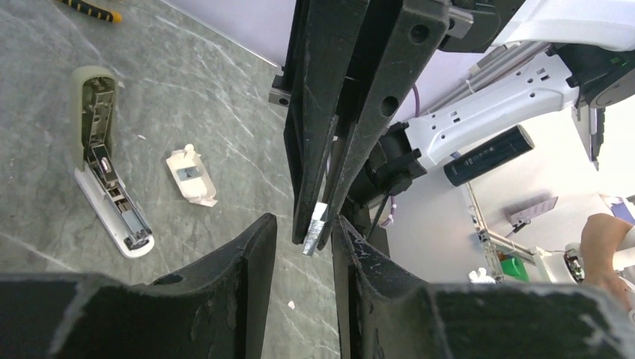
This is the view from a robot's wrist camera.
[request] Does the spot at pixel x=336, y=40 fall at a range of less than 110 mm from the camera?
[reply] No.
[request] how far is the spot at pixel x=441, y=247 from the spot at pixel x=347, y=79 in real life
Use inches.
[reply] 23.9 in.
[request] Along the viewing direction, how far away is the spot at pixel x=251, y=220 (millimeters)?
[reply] 413 mm.
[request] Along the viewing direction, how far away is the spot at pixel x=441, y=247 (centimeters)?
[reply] 67.7 cm.
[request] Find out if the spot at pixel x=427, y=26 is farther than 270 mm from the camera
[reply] No.
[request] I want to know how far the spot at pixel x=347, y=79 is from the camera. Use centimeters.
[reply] 15.6 cm.
